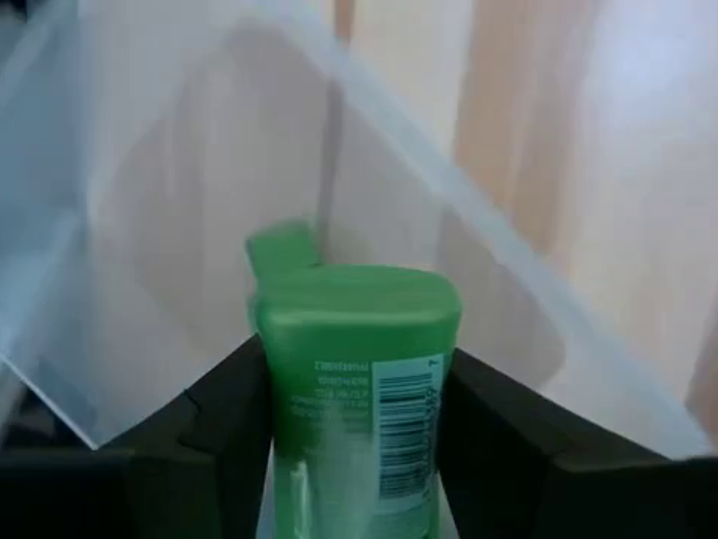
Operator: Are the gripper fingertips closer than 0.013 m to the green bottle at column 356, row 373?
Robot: no
